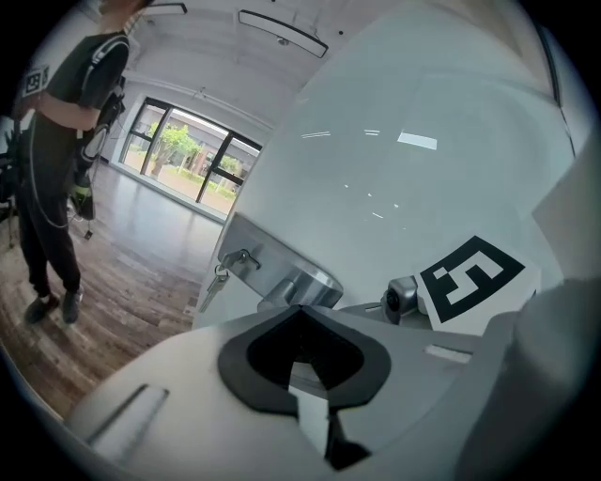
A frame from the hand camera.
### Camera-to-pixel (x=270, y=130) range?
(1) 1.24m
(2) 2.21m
(2)

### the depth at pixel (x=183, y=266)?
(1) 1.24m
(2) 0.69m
(1)

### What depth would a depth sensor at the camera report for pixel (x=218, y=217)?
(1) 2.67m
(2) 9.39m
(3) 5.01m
(1)

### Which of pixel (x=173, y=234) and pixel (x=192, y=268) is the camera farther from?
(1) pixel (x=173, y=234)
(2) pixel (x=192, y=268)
(1)

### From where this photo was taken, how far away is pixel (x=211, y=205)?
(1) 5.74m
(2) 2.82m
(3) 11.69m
(2)

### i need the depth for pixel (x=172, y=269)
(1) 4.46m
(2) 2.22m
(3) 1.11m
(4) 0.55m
(3)

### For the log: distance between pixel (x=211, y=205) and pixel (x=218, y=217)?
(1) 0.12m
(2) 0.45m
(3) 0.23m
(2)

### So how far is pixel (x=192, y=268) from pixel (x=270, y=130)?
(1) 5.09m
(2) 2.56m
(2)

